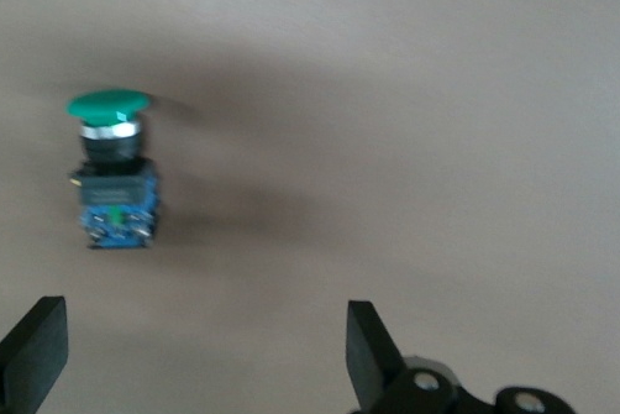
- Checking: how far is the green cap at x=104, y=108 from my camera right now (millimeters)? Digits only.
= 223
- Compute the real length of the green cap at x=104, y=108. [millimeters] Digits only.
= 38
